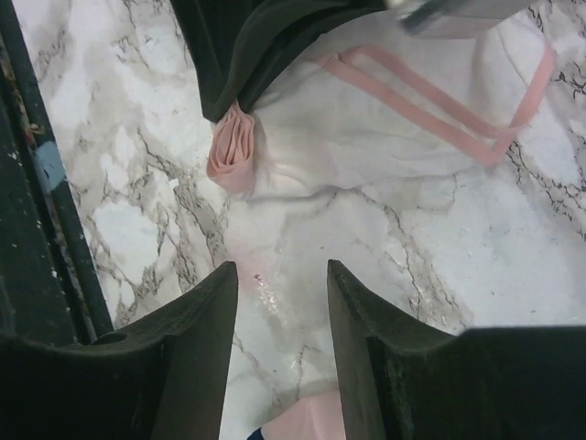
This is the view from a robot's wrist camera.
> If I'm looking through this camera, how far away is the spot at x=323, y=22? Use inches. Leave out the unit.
5.7
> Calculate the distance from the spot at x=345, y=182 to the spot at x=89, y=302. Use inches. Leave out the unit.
7.6
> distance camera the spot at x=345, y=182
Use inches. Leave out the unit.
8.6
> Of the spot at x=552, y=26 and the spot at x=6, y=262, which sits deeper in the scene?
spot at x=6, y=262
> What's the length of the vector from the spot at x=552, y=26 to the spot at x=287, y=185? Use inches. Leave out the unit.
6.9
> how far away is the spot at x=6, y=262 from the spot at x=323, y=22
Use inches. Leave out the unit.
10.4
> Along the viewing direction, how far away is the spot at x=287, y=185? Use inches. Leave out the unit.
8.8
